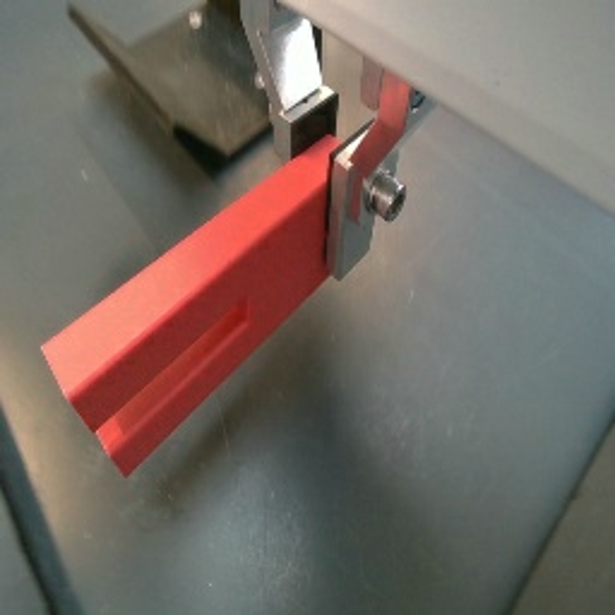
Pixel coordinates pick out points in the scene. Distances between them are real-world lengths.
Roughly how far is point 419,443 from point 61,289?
0.180 meters

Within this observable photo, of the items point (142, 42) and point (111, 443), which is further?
point (142, 42)

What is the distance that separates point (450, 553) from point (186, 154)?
0.207 m

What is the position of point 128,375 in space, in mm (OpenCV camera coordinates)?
(-46, 13, 99)

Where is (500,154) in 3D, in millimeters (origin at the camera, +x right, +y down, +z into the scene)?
(122, -71, 227)

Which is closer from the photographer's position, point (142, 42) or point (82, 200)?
point (82, 200)

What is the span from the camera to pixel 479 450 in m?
0.154

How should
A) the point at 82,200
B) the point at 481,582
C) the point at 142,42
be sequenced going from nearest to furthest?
1. the point at 481,582
2. the point at 82,200
3. the point at 142,42

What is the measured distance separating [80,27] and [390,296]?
220 millimetres

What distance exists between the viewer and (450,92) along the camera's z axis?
0.065 m

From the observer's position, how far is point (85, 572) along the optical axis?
0.448 ft

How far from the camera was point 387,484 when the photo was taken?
0.489 feet

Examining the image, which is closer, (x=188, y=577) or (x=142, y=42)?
(x=188, y=577)

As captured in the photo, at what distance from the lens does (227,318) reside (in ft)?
0.431

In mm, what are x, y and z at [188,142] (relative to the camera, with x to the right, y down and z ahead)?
(-69, -78, 233)

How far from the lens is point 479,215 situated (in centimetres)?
20.7

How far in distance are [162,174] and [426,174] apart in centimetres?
15.6

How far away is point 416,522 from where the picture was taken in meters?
0.143

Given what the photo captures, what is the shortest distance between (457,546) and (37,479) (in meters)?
0.166

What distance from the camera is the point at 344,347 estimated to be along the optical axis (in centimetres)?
17.4

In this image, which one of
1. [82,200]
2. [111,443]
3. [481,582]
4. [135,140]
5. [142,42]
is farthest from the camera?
[142,42]

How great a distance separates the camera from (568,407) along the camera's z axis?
0.529ft

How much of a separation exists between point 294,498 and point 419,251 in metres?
0.113
